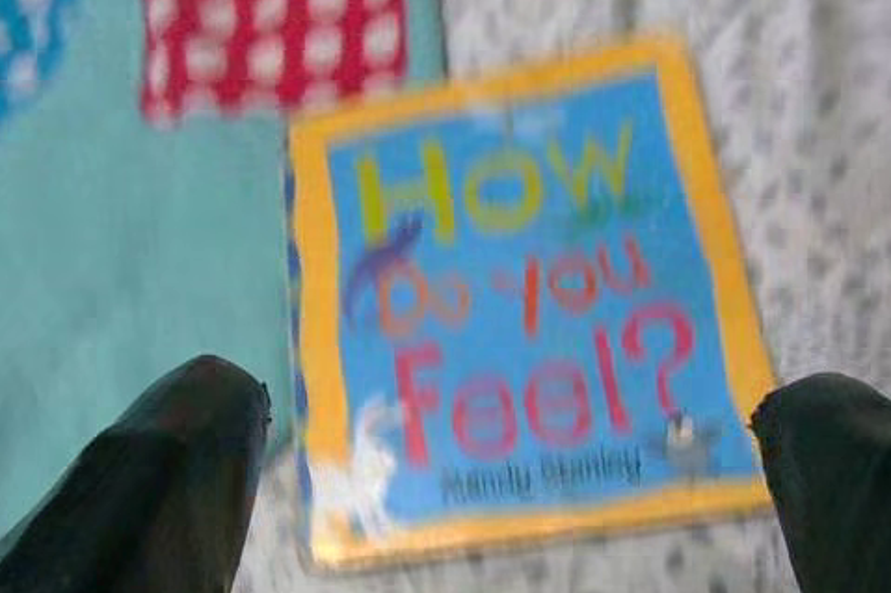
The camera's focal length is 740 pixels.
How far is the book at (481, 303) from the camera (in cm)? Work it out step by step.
True size ≈ 17.5 cm
Edge pixels: (295, 327), (745, 270)
Size in the image = √((745 - 295)² + (327 - 270)²) = 454 px
Distance = focal length × true size / size in the image = 740 × 17.5 / 454 = 28.5 cm
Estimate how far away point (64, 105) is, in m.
0.374
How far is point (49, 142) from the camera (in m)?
0.369
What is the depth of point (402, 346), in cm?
29.0
